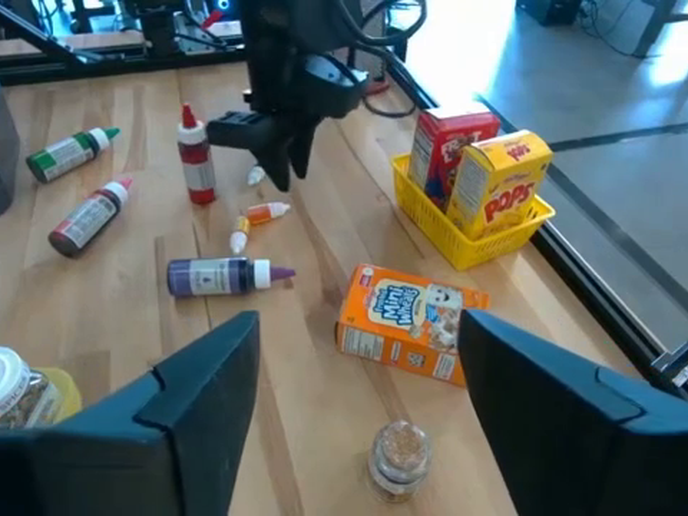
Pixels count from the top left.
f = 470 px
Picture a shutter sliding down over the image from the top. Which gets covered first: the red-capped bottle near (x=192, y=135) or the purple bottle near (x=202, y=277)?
the red-capped bottle
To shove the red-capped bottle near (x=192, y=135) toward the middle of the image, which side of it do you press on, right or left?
left
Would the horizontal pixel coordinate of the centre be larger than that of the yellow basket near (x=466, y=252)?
no
